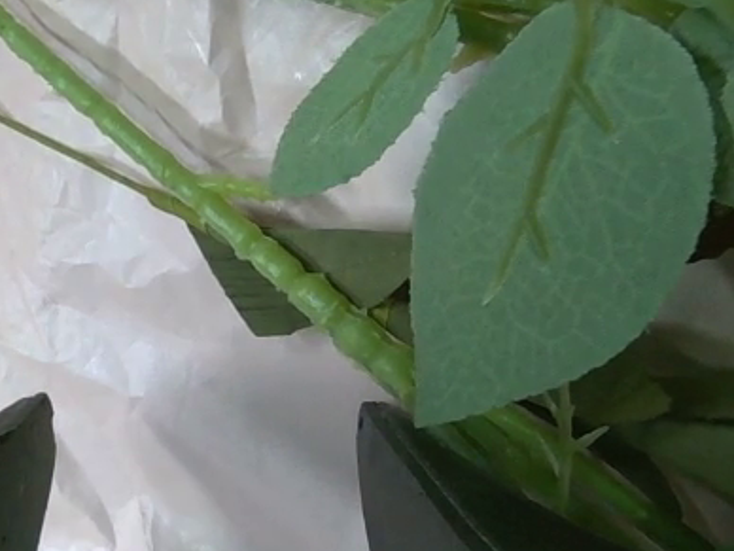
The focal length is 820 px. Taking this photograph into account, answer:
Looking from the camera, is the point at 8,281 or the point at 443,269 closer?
the point at 443,269

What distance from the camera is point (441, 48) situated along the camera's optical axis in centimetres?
9.5

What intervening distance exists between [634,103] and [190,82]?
8.9cm

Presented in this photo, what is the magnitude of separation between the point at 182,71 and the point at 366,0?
48 mm

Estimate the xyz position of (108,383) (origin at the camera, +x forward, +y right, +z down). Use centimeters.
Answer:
(17.1, -5.6, 2.3)

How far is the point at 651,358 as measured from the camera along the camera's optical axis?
4.75 inches

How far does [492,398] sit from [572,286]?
1.4 cm

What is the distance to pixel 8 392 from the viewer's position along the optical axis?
0.182 m

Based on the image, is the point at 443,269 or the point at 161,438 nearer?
the point at 443,269

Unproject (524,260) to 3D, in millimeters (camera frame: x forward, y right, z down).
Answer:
(86, 15, -1)

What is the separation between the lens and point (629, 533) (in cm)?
11.3

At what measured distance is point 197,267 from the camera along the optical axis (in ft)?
0.511

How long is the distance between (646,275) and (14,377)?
0.493ft

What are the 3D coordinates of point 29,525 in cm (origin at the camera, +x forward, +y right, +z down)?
(12.3, -5.4, 4.0)

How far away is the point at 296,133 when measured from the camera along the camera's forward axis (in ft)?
0.358

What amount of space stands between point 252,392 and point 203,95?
0.187 ft

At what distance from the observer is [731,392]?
0.382 feet

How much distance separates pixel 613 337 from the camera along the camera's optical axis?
0.079 meters

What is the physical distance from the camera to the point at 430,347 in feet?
0.301

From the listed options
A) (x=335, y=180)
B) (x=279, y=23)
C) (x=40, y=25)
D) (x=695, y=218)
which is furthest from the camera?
(x=40, y=25)

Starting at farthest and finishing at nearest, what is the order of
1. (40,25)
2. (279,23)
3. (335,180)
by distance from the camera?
(40,25) → (279,23) → (335,180)

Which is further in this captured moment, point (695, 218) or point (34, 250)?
point (34, 250)
